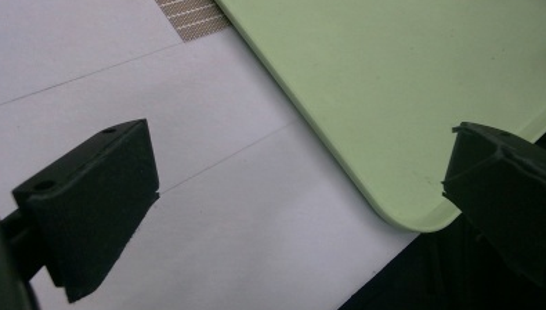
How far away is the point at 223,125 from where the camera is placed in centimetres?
19.5

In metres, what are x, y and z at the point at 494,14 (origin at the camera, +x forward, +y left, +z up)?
(0.296, -0.223, 0.142)

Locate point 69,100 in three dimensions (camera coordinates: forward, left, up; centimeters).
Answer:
(18.1, 12.1, 3.2)

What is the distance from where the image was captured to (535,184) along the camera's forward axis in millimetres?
60

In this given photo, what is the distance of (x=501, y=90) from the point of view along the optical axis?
0.834ft

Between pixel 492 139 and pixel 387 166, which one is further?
pixel 387 166

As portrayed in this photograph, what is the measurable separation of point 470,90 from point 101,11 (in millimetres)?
291

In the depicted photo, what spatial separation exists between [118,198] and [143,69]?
0.150m

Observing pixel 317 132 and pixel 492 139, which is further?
pixel 317 132

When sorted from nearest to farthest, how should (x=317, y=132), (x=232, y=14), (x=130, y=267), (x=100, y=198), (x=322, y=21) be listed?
(x=100, y=198) < (x=130, y=267) < (x=317, y=132) < (x=232, y=14) < (x=322, y=21)

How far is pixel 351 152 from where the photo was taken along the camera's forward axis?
20.0cm

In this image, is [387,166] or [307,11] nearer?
[387,166]

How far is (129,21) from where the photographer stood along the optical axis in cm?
21.4

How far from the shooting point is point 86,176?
0.063 meters

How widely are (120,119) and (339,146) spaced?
0.138m

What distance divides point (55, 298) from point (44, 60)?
14.0 centimetres

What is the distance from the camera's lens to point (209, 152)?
0.185m

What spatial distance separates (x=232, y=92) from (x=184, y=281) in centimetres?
12.1

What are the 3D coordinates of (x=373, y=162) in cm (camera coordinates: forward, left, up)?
(20.0, -6.8, -0.5)

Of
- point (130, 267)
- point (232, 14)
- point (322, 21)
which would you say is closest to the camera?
point (130, 267)

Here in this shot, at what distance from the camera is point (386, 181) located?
0.643 ft

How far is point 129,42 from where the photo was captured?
0.206m

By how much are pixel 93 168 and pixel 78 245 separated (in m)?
0.016
